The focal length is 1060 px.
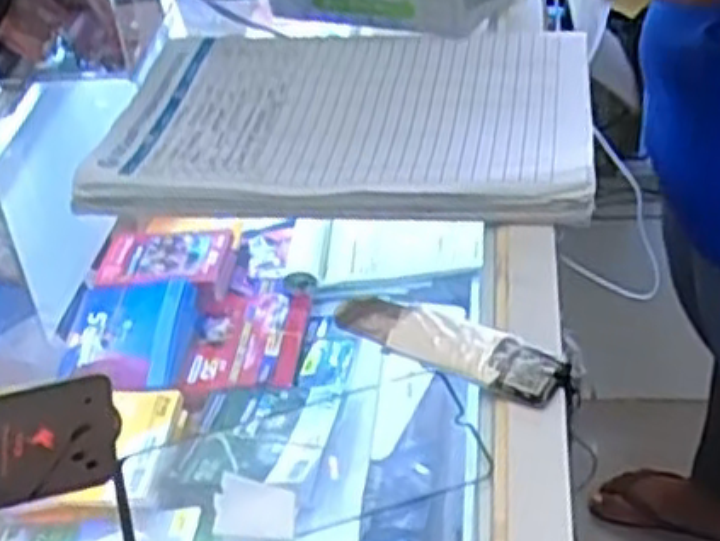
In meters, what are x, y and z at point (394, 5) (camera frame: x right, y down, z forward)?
(0.024, -0.189, 0.760)

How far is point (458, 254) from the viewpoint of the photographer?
2.933ft

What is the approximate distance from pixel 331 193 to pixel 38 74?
0.999ft

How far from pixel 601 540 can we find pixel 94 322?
1.112m

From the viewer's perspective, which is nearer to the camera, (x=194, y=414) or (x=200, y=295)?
(x=194, y=414)

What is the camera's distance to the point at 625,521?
70.07 inches

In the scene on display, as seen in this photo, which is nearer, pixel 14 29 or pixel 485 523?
pixel 485 523

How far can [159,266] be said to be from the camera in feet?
3.226

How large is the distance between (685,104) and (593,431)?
3.535ft

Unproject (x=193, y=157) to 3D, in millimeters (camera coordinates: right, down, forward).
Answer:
(-101, -69, 646)

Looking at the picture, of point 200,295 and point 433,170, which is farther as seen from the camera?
point 200,295

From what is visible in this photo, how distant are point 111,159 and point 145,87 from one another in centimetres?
9.7

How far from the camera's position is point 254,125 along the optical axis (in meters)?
0.676

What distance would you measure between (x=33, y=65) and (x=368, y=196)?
324mm

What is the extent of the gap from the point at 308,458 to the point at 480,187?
0.279 m

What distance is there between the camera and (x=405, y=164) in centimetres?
61.1

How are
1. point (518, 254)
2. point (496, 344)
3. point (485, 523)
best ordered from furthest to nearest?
1. point (518, 254)
2. point (496, 344)
3. point (485, 523)

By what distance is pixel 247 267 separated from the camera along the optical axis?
102.6 cm

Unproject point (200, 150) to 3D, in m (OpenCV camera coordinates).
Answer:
(-0.098, -0.074, 0.653)

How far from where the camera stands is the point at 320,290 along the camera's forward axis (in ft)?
3.101

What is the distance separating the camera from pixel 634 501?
1781 mm

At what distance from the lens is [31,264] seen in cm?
86.5

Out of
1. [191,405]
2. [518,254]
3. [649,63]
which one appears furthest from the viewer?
[649,63]
